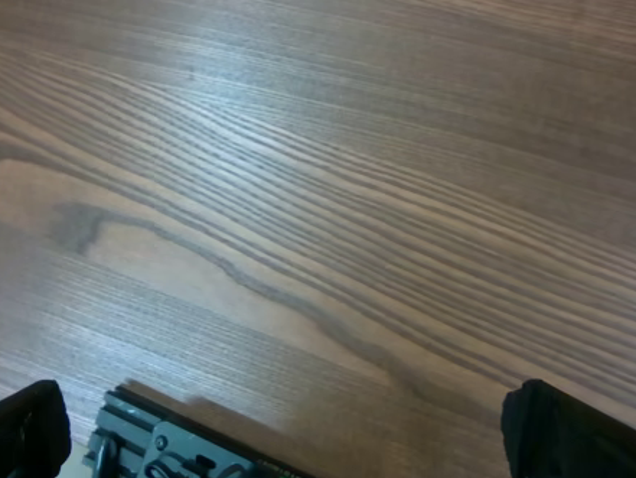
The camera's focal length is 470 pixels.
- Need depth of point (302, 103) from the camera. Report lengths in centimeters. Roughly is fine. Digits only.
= 36
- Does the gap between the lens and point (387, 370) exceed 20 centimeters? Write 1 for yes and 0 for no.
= 1
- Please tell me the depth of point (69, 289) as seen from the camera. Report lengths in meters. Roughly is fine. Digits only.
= 0.37
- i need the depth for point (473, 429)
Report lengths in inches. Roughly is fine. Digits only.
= 13
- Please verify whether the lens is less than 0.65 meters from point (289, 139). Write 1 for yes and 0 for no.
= 1
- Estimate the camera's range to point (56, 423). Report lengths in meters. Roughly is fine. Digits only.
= 0.09
